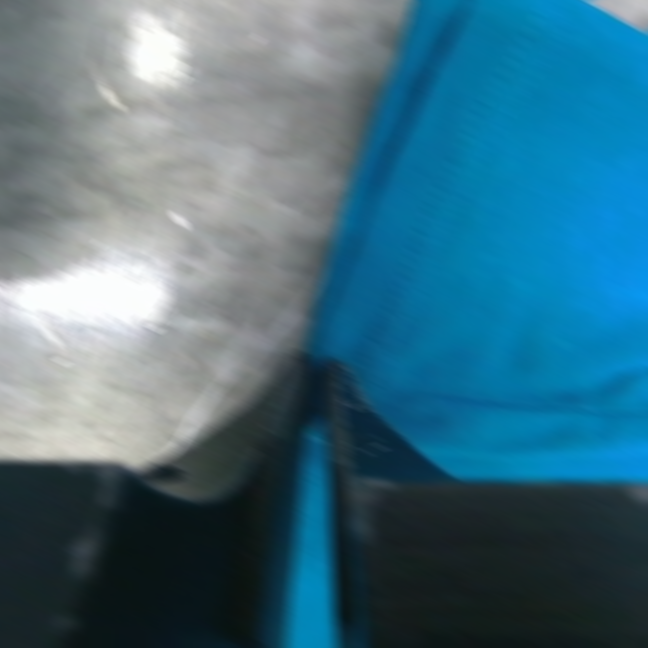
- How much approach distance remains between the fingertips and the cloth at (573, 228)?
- 3.1cm
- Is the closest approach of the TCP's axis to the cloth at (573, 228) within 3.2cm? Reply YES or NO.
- NO
